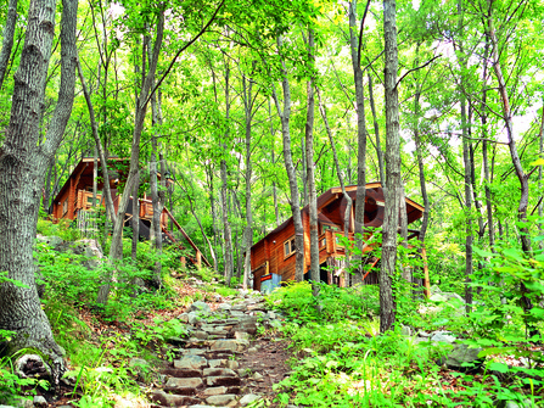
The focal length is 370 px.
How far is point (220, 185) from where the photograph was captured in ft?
71.2

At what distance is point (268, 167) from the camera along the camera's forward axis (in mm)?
18303

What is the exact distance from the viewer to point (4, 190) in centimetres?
415

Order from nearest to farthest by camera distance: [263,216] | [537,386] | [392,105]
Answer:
[537,386], [392,105], [263,216]

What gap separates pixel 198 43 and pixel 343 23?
534cm

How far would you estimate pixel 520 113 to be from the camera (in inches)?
451

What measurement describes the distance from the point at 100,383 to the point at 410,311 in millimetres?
4667

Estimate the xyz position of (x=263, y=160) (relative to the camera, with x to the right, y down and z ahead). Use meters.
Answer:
(-0.54, -2.91, 24.62)

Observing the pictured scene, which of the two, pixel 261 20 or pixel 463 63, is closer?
pixel 261 20

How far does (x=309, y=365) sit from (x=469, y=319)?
2.43m

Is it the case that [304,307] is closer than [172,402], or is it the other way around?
[172,402]

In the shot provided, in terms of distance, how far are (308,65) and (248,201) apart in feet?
35.7

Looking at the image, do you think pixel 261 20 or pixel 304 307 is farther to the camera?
pixel 304 307

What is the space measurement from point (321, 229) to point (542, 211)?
379 inches

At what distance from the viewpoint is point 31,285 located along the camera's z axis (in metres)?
4.09

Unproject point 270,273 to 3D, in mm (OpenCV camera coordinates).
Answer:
(-54, 4273, 22802)

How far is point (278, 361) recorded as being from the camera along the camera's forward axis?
6280 mm

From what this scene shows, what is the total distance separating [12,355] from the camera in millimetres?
3707

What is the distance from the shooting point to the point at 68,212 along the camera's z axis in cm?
2043

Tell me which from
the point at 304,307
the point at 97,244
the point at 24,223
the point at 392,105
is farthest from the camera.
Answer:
the point at 97,244

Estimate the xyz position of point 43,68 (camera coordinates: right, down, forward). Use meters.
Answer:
(-2.69, -1.59, 4.42)

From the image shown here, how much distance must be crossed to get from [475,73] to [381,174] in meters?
6.89

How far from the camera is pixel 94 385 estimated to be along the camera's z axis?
392 centimetres
